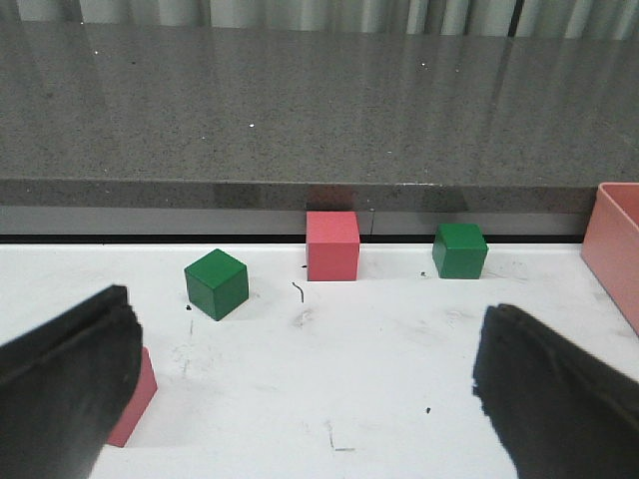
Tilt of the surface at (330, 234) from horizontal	2 degrees
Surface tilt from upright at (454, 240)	86 degrees
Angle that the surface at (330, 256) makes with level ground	89 degrees
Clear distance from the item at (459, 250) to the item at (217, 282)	224 millimetres
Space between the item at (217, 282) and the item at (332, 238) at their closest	71 millimetres
